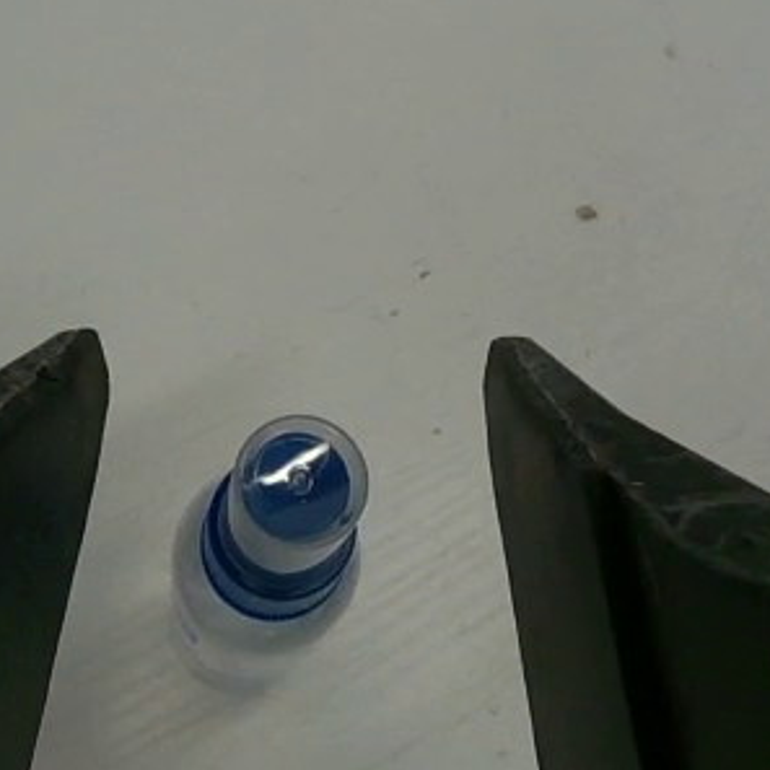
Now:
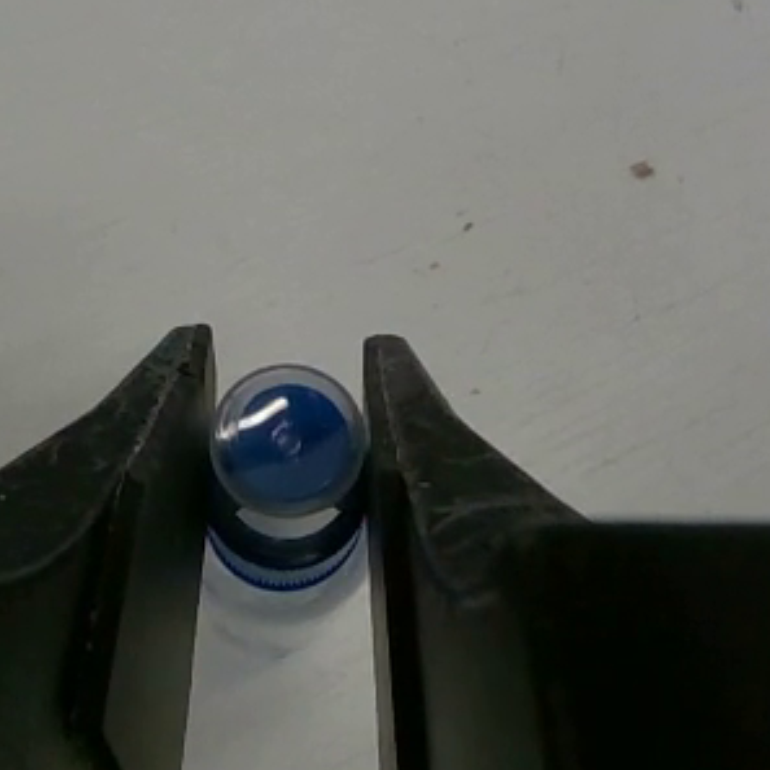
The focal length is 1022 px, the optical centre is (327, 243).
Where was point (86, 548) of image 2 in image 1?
on the gripper
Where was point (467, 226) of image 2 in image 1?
[424, 274]
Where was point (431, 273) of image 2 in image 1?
[391, 320]
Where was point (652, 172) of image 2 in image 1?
[595, 215]
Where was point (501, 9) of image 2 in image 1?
[448, 66]
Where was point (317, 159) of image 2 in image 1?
[279, 216]
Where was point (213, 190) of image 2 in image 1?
[182, 250]
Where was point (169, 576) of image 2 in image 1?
on the gripper
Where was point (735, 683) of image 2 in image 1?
on the gripper
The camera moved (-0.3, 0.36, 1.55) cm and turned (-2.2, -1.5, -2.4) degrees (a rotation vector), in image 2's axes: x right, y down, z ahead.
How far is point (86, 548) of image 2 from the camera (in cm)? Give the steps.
Same point in image 1: it moves with the camera, so can't triangulate
Depth ≈ 7.5 cm
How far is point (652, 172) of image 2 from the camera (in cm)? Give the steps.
Same point in image 1: (595, 215)
Lens distortion: small
Corrected for the turn = (595, 215) rotated by (2.2, 1.5, 2.4) degrees = (626, 187)
Shift in x = 626 - 652 = -26 px
Pixels from centre = 626 - 327 = 299 px
Depth = (focal length * move right - pixels from centre * move ahead) / shift = (1022 * (-0.3) - 299 * 1.55) / (-26) = (-306.6 - 463.45) / (-26) = -770.05 / (-26) = 29.6 cm
